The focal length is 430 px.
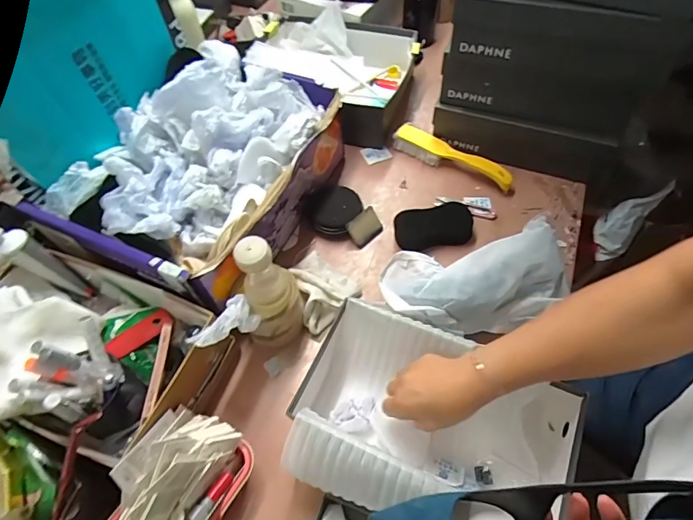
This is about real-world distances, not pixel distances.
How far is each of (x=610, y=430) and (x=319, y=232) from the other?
495 mm

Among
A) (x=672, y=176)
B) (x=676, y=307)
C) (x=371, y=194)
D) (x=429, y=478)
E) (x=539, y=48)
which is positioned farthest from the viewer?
(x=672, y=176)

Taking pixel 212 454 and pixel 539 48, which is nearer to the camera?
pixel 212 454

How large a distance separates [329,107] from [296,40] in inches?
13.83

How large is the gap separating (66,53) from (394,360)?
22.86 inches

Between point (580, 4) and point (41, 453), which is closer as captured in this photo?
point (41, 453)

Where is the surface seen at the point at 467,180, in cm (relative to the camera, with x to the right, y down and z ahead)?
(21.6, -14.1, 75.8)

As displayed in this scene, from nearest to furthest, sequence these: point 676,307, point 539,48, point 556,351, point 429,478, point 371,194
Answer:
point 676,307
point 556,351
point 429,478
point 539,48
point 371,194

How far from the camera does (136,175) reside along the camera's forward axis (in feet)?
1.814

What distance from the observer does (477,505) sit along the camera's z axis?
0.371m

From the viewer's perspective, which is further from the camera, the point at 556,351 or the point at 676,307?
the point at 556,351

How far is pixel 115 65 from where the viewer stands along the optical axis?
2.044 feet

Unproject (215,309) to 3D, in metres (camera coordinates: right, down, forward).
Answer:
(-0.169, 0.064, 0.564)

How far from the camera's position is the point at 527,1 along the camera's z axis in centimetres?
55.1

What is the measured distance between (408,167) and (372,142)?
9.0cm

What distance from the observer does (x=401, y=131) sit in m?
0.787

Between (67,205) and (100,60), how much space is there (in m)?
0.208

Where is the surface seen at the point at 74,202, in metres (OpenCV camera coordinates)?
(-0.386, -0.082, 0.622)

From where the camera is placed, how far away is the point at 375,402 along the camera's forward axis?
1.769 ft

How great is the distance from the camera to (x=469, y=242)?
698 mm

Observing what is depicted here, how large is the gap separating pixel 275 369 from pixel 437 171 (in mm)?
444

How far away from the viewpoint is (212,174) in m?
0.610

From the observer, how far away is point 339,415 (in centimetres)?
53.4
